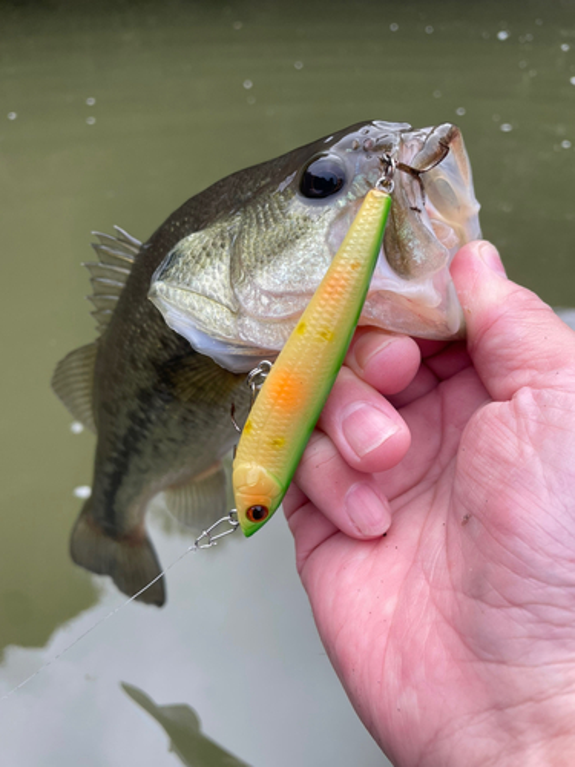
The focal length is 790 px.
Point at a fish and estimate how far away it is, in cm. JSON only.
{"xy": [241, 318], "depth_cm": 26.8}
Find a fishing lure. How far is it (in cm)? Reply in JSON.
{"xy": [305, 370], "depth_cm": 23.3}
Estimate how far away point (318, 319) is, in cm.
23.1
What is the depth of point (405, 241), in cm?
24.1
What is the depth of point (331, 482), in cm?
26.3
